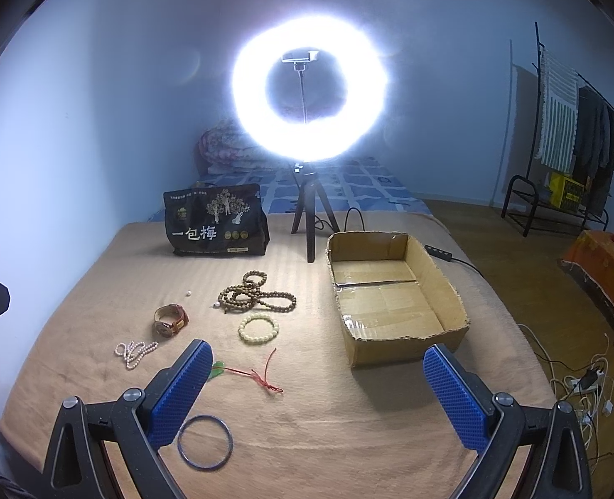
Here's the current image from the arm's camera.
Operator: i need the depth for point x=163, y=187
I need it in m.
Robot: 0.919 m, roughly.
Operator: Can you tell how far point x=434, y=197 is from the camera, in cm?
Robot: Point x=434, y=197 sits about 180.6 cm away.
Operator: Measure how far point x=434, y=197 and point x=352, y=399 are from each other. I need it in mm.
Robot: It comes to 1904 mm.
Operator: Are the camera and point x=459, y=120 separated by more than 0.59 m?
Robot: yes
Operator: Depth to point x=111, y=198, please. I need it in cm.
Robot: The depth is 61.0 cm.
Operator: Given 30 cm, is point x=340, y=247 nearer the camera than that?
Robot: no
